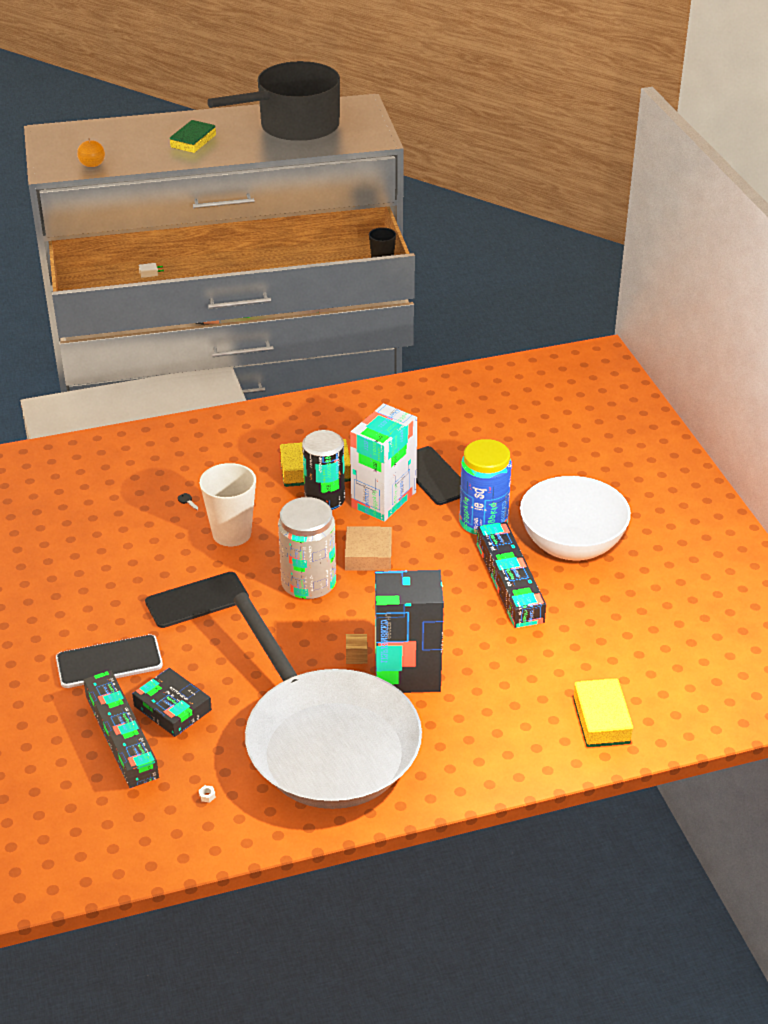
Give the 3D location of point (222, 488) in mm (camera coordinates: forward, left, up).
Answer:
(2576, 256, 37)

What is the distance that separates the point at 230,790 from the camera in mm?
2186

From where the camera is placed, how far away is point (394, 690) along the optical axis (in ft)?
7.444

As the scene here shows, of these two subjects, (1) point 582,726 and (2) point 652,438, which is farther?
(2) point 652,438

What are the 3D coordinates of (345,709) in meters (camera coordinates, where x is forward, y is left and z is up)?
(2.295, 0.054, -0.279)

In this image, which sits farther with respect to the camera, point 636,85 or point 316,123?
point 636,85

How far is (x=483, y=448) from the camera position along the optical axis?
2531mm

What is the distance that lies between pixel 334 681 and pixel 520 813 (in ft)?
1.069

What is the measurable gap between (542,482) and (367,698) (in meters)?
0.509

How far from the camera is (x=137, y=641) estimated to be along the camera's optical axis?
2.394 meters

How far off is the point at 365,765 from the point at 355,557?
1.322 feet

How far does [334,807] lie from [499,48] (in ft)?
10.491

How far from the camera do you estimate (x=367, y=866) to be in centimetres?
313.2

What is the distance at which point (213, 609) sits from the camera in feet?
8.032

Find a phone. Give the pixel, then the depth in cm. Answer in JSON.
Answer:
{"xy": [194, 599], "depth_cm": 246.4}

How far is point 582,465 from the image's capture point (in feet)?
8.955

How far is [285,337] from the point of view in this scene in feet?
12.782

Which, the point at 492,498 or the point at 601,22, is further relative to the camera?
the point at 601,22
